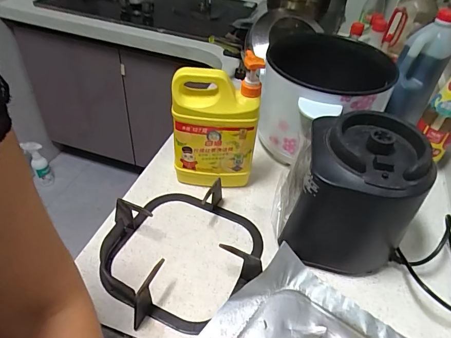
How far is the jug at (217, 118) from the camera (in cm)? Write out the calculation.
Opposite edges: (247, 50), (246, 184)
Real span ≈ 23.6 cm
Apparent span = sqrt((247 - 246)^2 + (184 - 50)^2) = 134 px
Focal length ≈ 350 px
Distance from the camera = focal length * real span / apparent span = 350 * 23.6 / 134 = 61.6 cm
